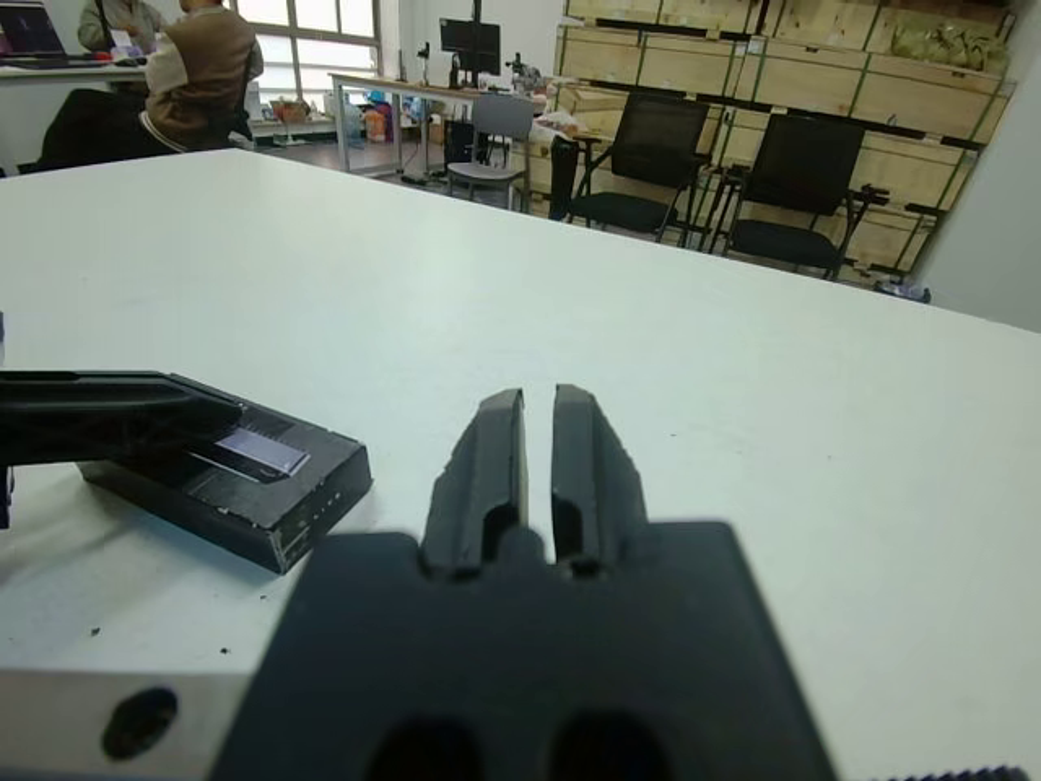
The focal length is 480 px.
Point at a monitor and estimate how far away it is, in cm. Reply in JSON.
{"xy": [457, 33], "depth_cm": 342.7}
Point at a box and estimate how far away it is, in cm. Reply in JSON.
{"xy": [262, 492], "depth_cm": 17.9}
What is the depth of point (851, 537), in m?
0.23
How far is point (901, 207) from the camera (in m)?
2.35
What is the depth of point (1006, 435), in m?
0.33
